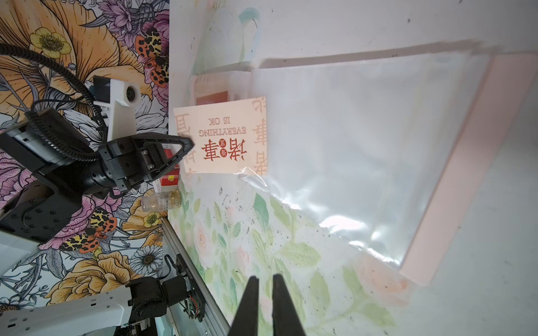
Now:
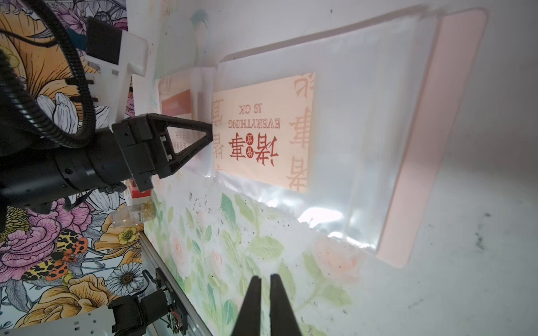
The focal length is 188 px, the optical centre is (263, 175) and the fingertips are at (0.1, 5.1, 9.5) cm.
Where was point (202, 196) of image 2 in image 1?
[233, 193]
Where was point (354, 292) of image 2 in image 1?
[400, 316]
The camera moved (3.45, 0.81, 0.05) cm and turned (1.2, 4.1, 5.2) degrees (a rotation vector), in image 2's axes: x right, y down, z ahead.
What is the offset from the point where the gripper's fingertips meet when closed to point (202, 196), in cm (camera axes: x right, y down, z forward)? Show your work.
Match in image 1: (233, 193)
Lens distortion: small
With the camera's turn undone = (233, 193) rotated by (-1.2, -4.1, -5.2) degrees = (221, 201)
Disparity in x = 221 - 202 = 19 px
Pixels from centre = 221 - 263 = -42 px
Depth = (focal length * move right - pixels from centre * move ahead) / disparity = (188 * 3.45 - (-42) * 0.05) / 19 = (648.6 - (-2.1)) / 19 = 650.7 / 19 = 34.2 cm
Right of the camera: about -11.3 cm
Down from the camera: about 3.6 cm
Offset = (right, down, depth) - fingertips = (-11.3, 3.6, 34.2) - (0.1, 5.1, 9.5) = (-11.4, -1.5, 24.7) cm
Is that point where the fingertips would close? no
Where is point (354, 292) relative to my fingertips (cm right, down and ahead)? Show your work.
Match in image 1: (400, 316)
Lens distortion: small
With the camera's turn undone = (400, 316) rotated by (-1.2, -4.1, -5.2) degrees = (394, 303)
Disparity in x = 394 - 354 = 40 px
Pixels from centre = 394 - 263 = 131 px
Depth = (focal length * move right - pixels from centre * move ahead) / disparity = (188 * 3.45 - 131 * 0.05) / 40 = (648.6 - 6.55) / 40 = 642.05 / 40 = 16.1 cm
Right of the camera: about 7.8 cm
Down from the camera: about 9.4 cm
Offset = (right, down, depth) - fingertips = (7.8, 9.4, 16.1) - (0.1, 5.1, 9.5) = (7.7, 4.3, 6.6) cm
Is that point where the fingertips would close? no
